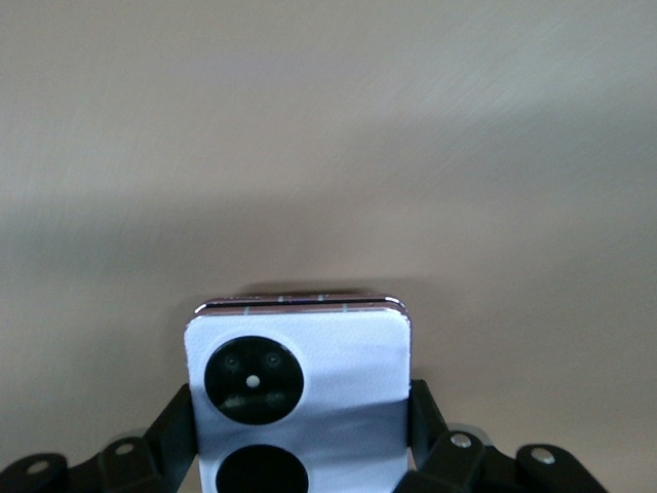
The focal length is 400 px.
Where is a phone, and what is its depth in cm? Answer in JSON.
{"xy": [300, 379], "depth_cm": 13.0}
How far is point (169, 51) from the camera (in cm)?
13.3
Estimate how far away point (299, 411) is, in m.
0.133
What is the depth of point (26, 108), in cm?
13.5
